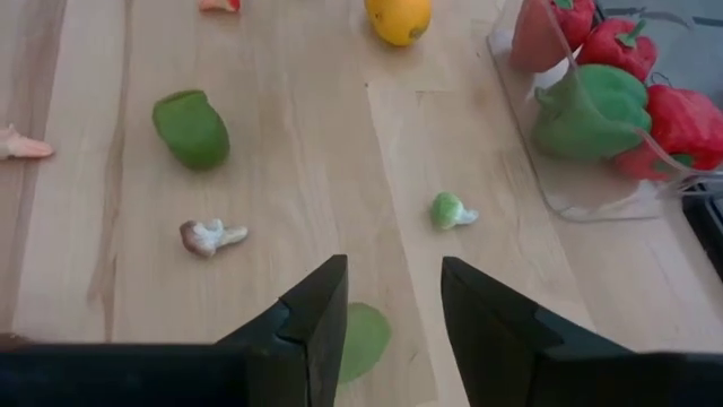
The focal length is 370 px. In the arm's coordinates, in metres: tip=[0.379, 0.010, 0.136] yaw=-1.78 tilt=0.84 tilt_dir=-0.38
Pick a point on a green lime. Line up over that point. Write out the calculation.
Green lime: at (360, 338)
Spot straight below the gripper: (341, 334)
Gap right in the image: about 0.007 m
Gap up in the image: about -0.007 m
Image right, in the arm's axes = (cos(yaw), sin(yaw)) = (cos(-1.78), sin(-1.78)) = (-0.208, -0.978)
Image up, in the arm's axes = (-sin(yaw), cos(yaw)) = (0.978, -0.208)
Move = gap right * image right + gap up * image up = 0.007 * (-0.208, -0.978) + (-0.007) * (0.978, -0.208) = (-0.008, -0.005) m
New position = tip + move = (0.379, 0.010) + (-0.008, -0.005) = (0.371, 0.005) m
Length of the move = sqrt((-0.008)^2 + (-0.005)^2) = 0.009 m
Already lined up (within 0.02 m)? 0.009 < 0.02, so yes
